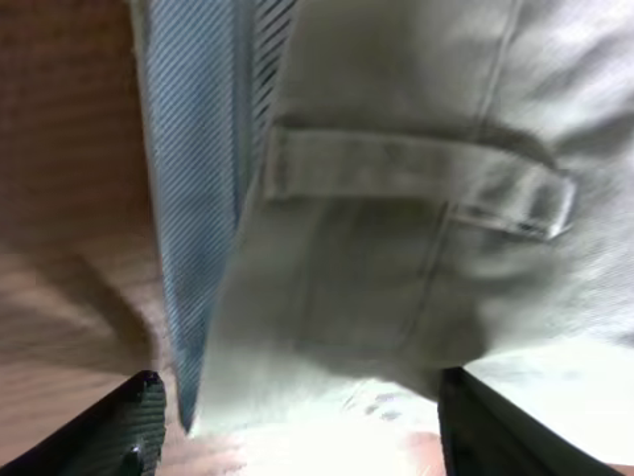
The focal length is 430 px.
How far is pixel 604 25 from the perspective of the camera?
0.239ft

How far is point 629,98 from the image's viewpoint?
0.255ft

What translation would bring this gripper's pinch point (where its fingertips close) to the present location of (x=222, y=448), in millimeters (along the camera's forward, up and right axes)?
(21, -24, -19)

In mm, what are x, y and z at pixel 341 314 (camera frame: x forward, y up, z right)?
(88, -16, 5)

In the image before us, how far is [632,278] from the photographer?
9.6 centimetres

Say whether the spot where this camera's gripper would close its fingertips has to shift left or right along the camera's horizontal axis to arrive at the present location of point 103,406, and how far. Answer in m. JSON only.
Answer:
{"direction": "left", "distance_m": 0.030}

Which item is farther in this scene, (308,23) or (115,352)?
(115,352)

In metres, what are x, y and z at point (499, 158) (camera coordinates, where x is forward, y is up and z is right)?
(0.077, 0.014, 0.032)

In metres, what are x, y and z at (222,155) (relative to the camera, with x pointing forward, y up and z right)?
(0.070, 0.014, -0.016)

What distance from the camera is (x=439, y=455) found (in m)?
0.145

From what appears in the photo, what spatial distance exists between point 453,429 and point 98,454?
0.217 ft

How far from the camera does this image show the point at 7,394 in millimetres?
91

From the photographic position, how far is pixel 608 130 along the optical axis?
0.079m

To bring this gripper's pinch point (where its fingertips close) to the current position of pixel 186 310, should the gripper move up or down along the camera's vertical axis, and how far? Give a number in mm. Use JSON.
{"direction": "up", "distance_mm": 20}

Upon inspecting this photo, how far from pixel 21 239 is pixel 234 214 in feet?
0.139

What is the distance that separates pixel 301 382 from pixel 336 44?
0.218ft

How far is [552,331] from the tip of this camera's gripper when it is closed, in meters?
0.060

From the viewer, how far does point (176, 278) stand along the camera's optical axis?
0.081 m

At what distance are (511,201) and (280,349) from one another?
0.053 metres

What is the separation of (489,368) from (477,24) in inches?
2.76

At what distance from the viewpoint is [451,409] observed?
0.089m

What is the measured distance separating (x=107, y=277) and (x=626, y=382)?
4.93 inches

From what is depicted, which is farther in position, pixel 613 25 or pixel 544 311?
pixel 544 311

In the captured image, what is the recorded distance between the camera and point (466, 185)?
3.06 inches
